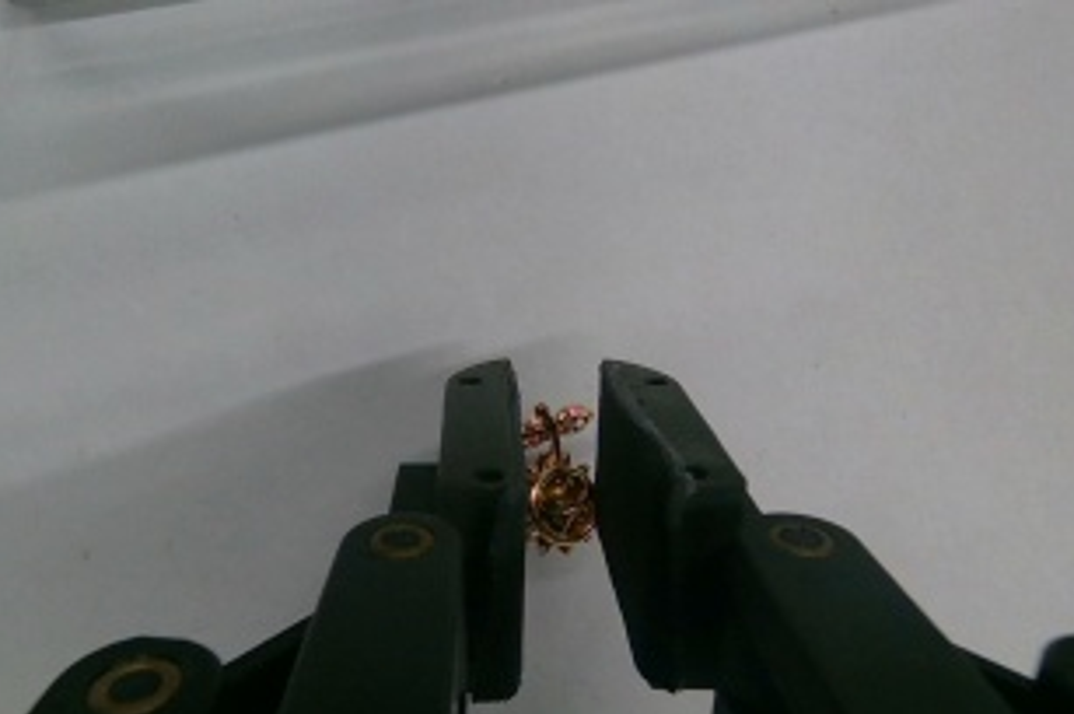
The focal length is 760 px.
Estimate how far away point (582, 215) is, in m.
0.130
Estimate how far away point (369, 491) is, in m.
0.115
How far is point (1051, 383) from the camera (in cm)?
15.5
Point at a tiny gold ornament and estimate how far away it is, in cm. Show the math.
Location: (557, 477)
Opposite edges: (557, 411), (557, 551)
Size in pixels = 551 - 411 = 140 px
Physical size ≈ 2.0 cm
Distance = focal length · physical size / size in pixels = 760 · 2.0 / 140 = 10.9 cm
